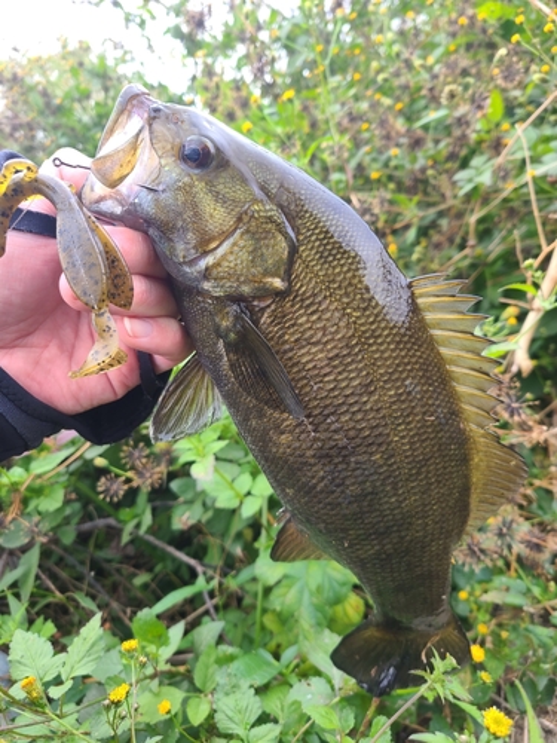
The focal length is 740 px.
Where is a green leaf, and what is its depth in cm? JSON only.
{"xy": [85, 650], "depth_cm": 50.3}
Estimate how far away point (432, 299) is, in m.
0.527
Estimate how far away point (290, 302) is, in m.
0.512
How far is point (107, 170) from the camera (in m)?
0.480
